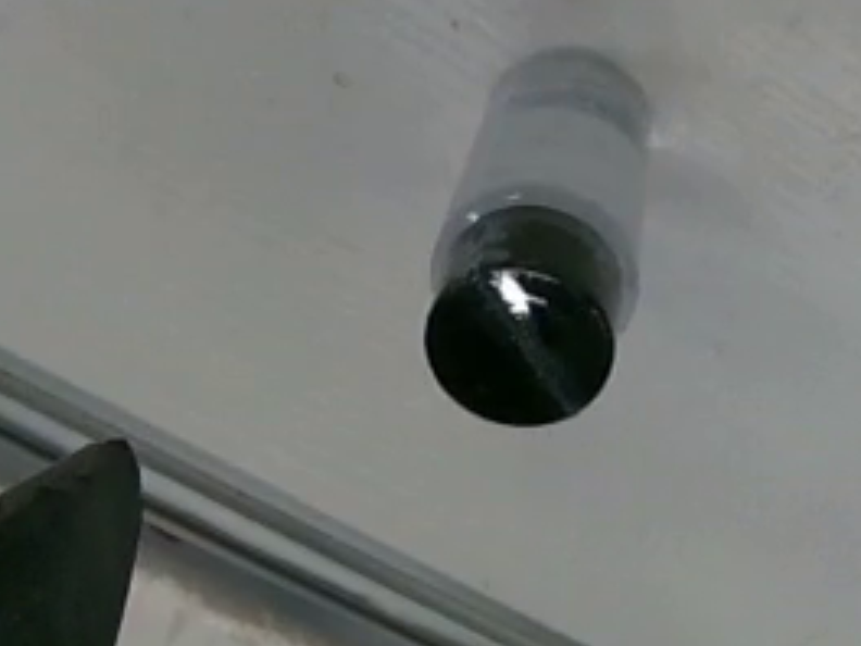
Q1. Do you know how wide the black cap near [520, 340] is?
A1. 2.8 centimetres.

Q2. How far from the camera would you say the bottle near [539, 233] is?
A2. 19.5 centimetres.

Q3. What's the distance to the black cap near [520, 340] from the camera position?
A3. 19.0 centimetres.

